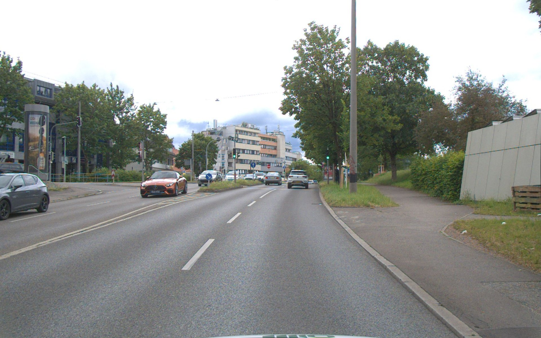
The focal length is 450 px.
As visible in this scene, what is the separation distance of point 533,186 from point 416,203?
729 centimetres

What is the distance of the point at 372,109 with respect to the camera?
1382 inches

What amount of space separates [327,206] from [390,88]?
78.3ft

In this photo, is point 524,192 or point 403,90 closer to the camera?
point 524,192

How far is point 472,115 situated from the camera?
2830 centimetres

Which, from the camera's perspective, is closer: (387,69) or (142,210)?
(142,210)

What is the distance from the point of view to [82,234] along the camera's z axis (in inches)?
400

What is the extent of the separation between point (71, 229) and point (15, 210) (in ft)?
15.5

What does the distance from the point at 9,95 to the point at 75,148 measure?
14.6 meters

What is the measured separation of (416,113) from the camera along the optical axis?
121ft

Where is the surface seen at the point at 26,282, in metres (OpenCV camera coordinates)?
(-3.23, 1.45, 5.93)

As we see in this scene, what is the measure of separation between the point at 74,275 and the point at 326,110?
90.3 ft

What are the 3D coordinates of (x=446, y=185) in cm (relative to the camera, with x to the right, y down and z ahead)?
(869, 91, 2308)

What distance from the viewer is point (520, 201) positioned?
47.0 ft

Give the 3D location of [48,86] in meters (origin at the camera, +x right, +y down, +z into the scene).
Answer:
(-32.24, -10.87, 64.89)

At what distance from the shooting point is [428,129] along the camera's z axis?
2869 cm

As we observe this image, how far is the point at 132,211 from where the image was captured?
15.6 m

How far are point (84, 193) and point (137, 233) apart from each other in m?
19.6

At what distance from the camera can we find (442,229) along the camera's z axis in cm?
1130

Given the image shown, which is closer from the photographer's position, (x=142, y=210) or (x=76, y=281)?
(x=76, y=281)

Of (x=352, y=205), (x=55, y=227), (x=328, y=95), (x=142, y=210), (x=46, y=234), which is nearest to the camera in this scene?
(x=46, y=234)

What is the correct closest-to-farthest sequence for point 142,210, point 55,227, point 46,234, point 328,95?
point 46,234 → point 55,227 → point 142,210 → point 328,95

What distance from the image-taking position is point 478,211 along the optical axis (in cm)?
1507
